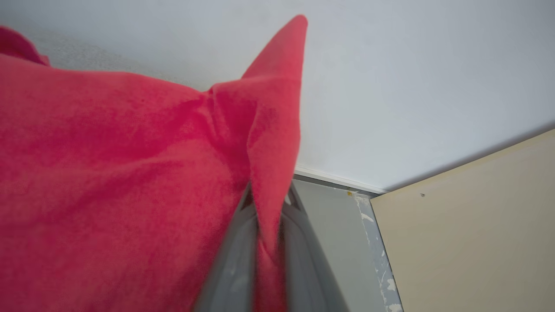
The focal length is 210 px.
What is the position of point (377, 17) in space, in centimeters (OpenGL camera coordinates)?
(14.7, 20.3, -30.8)

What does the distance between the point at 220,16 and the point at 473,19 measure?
391 mm

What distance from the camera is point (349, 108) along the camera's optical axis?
0.463 m

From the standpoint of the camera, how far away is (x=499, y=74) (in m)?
0.402

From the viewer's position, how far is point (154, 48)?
11.64 inches

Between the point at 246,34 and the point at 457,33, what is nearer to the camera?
the point at 246,34

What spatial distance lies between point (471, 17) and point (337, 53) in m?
0.216

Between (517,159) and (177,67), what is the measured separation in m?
0.846

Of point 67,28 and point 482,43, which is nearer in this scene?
point 67,28

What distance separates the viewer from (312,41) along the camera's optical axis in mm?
325

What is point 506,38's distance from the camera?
33.8cm

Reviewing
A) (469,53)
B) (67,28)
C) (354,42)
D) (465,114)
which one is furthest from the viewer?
(465,114)

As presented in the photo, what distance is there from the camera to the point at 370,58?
0.369 metres

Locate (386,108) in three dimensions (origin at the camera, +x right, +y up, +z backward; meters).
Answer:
(0.241, 0.103, -0.470)

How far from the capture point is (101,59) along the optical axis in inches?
11.61

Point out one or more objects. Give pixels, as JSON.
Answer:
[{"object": "folded garment", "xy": [108, 173]}]

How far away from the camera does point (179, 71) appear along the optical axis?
33.7cm

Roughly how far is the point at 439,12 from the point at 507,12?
10.4 cm
